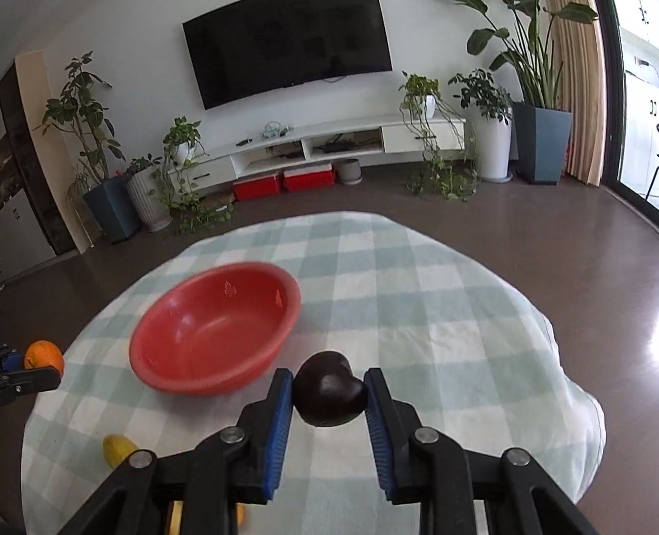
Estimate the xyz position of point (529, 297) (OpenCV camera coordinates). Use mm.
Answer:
(746, 94, 978)

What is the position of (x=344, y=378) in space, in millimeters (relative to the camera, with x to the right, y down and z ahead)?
(5, 39, 104)

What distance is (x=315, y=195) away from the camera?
2.014 meters

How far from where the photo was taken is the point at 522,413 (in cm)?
19.6

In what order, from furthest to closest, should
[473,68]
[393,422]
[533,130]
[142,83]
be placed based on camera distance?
[142,83] → [473,68] → [533,130] → [393,422]

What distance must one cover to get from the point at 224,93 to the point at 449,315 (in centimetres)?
221.9

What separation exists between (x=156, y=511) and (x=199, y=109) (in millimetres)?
2457

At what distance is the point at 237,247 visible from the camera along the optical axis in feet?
1.774

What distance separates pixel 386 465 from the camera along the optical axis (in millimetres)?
68

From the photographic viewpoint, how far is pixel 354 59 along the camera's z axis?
5.663 feet

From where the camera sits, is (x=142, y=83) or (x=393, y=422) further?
(x=142, y=83)

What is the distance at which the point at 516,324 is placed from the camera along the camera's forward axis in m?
0.280

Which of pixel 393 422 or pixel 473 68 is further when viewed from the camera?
pixel 473 68

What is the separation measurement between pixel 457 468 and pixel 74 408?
45.1 cm

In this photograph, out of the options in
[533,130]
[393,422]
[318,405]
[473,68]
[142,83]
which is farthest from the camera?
[142,83]

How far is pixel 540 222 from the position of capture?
1.368 m

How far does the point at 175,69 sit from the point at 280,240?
217.3 cm

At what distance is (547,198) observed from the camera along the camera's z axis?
61.69 inches

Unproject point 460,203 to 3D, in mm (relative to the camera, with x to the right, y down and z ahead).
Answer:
(745, -377, 1633)

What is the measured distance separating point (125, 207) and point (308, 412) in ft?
8.791

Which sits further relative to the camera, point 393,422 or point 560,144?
point 560,144

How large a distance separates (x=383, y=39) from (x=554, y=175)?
1.457m

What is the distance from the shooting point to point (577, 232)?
48.79 inches
